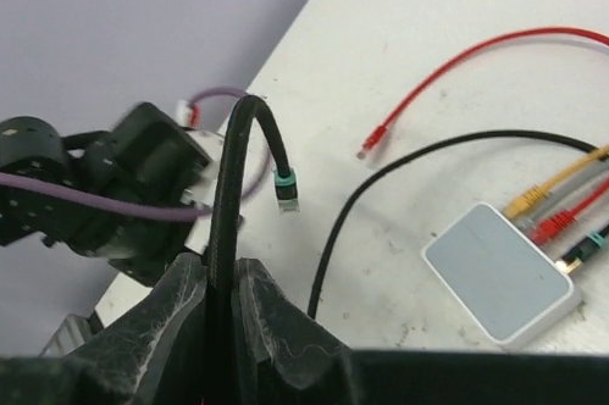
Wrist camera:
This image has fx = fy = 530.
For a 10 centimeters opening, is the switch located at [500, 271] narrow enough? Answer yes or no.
Yes.
